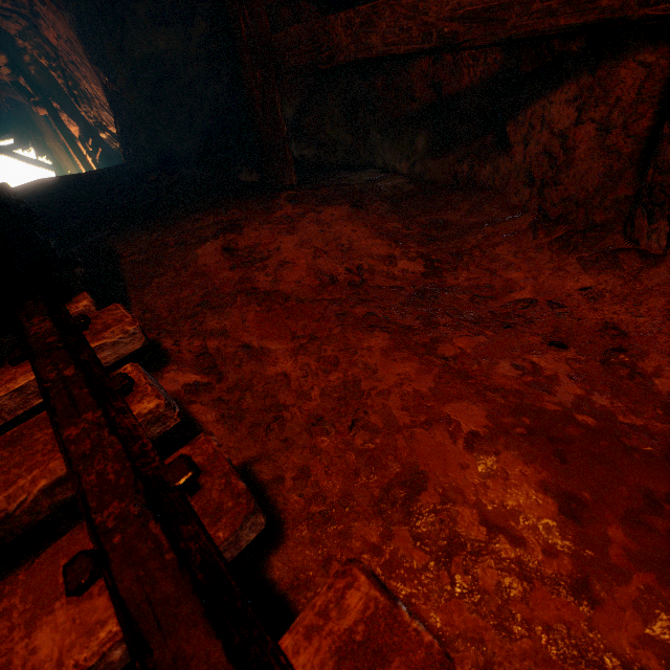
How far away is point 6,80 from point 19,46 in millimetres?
1726

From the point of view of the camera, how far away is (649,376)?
96 cm

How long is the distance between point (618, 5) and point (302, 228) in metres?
1.55

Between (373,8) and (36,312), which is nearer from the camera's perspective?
(36,312)

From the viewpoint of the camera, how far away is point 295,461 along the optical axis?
1009mm

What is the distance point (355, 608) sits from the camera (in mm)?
488

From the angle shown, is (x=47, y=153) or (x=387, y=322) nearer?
(x=387, y=322)

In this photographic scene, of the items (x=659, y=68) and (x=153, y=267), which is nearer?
(x=659, y=68)

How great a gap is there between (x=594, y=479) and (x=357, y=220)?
5.75 ft

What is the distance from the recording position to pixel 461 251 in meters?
1.75

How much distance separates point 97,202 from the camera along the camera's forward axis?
3699 millimetres

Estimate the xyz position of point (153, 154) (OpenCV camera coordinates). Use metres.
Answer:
(-2.63, -2.62, 4.86)

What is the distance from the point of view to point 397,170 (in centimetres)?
279

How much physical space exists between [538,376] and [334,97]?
323cm

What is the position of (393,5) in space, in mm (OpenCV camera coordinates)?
(285, -1614, 1643)

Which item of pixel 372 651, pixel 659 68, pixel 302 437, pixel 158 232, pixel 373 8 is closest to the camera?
pixel 372 651

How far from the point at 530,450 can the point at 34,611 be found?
1.02 m

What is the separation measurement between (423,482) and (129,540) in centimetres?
66

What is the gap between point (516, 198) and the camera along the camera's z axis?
175 centimetres

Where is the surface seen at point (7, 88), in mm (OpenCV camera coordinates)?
(-8453, -6370, 8656)

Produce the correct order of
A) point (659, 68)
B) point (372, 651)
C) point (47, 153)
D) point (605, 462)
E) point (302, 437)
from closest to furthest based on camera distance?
point (372, 651) < point (605, 462) < point (302, 437) < point (659, 68) < point (47, 153)

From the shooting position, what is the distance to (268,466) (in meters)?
1.01

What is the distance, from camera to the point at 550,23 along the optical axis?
4.23 feet
